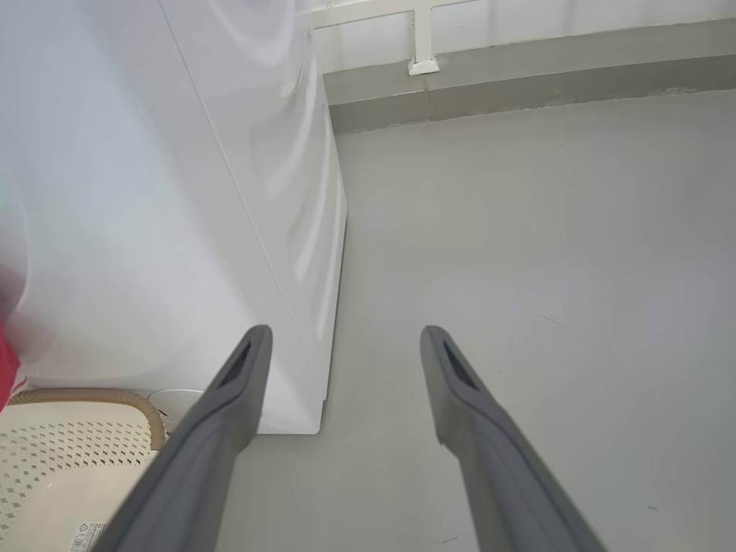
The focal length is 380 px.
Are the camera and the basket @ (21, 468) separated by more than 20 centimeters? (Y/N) Y
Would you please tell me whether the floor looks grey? Yes, the floor looks grey.
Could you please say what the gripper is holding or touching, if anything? The gripper doesn't appear to be holding or touching anything.
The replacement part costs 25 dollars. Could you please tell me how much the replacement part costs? The replacement part costs 25 dollars.
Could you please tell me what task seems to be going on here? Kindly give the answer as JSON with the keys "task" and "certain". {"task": "possibly handling laundry", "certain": false}
